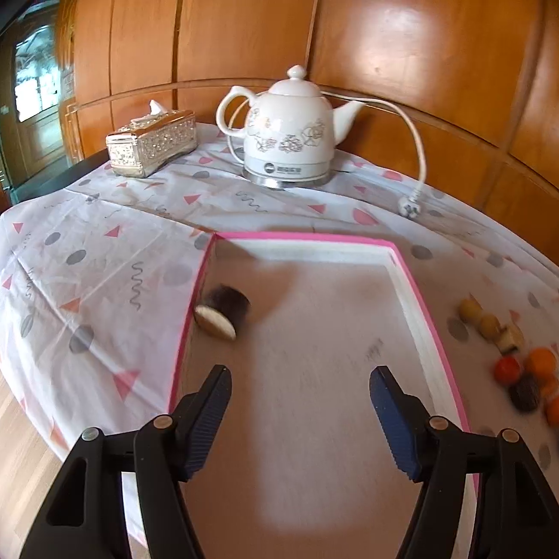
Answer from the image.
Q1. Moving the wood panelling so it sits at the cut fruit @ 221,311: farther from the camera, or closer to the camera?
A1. closer

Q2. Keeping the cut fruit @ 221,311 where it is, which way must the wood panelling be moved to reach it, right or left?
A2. left

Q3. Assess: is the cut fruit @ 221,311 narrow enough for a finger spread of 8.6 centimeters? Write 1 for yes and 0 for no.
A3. 1

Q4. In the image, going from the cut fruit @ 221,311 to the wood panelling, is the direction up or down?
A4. up

